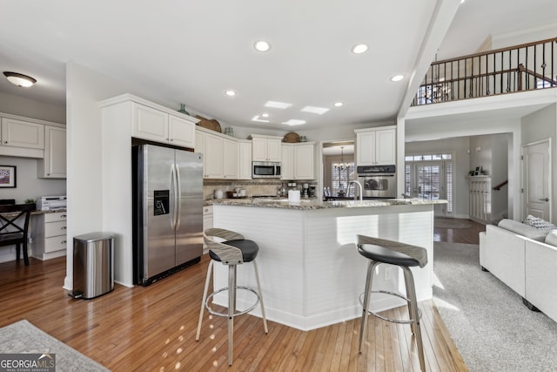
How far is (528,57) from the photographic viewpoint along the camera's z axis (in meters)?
5.18

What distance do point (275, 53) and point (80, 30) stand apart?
185 centimetres

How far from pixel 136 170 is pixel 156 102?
143cm

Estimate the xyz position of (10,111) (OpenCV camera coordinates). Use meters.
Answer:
(-4.33, -1.21, 3.77)

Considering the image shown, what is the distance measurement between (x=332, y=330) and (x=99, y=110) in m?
3.63

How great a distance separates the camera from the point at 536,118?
423cm

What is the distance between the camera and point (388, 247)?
1753mm

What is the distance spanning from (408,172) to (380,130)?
4667mm

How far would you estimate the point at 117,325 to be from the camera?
6.71ft

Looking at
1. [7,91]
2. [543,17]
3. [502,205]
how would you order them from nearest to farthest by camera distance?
[7,91], [543,17], [502,205]

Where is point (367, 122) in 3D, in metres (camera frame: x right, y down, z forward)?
(2.02, -1.44, 5.31)

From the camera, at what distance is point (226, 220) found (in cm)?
236

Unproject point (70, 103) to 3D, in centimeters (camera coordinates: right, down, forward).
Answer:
(-242, -96, 271)

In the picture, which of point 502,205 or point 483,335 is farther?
point 502,205

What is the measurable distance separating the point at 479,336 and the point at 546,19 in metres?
6.79

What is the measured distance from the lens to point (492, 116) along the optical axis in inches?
176

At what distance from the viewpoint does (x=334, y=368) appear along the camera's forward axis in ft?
5.11

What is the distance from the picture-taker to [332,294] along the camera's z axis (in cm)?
206

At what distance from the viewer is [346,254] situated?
210cm

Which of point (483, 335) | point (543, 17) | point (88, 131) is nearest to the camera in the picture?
point (483, 335)

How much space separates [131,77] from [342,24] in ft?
9.05

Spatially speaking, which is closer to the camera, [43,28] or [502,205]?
[43,28]

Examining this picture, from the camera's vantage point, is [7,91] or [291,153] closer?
[7,91]
